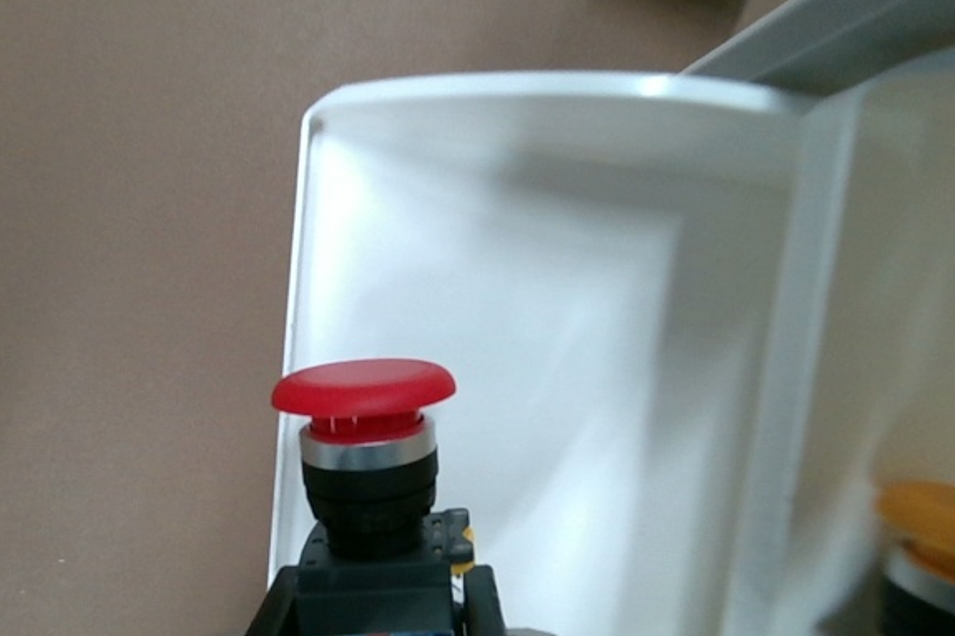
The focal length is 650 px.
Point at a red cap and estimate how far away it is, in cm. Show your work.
Position in the image: (362, 399)
Endpoints: (278, 408), (450, 394)
Size in pixels = sqrt((450 - 278)^2 + (408 - 394)^2) = 173 px
Actual size ≈ 3.7 cm
Distance = focal length * actual size / size in pixels = 650 * 3.7 / 173 = 13.9 cm
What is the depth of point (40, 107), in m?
0.296
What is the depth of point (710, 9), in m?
0.329
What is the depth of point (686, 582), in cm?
22.0
